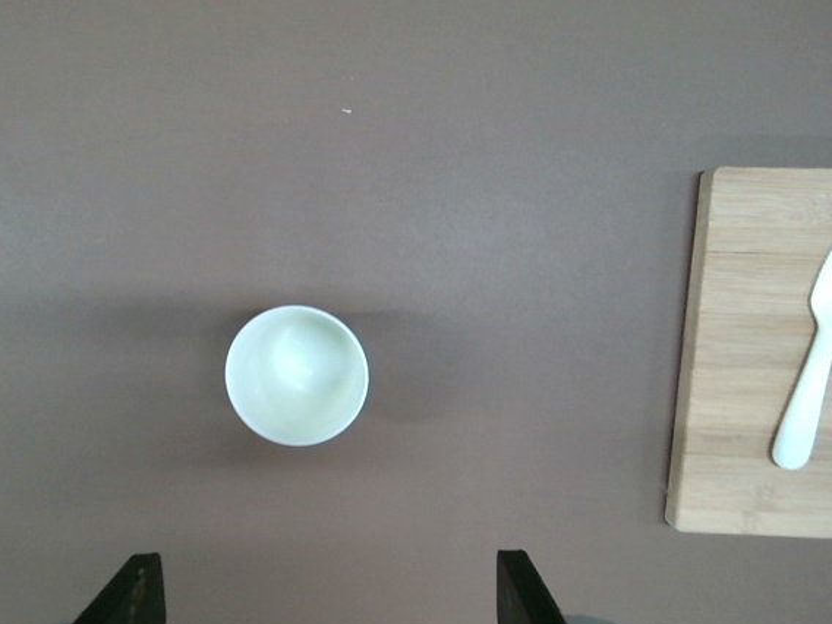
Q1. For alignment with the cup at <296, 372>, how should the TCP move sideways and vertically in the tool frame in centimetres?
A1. It needs 3.4 centimeters to the left and 2.2 centimeters up.

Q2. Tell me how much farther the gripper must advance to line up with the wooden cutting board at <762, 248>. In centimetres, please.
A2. About 19.8 centimeters.

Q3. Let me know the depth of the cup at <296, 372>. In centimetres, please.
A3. 38.1 centimeters, roughly.

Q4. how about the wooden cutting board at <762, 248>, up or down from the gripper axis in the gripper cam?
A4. Camera frame says up.

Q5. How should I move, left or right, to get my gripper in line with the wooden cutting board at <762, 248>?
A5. Right.

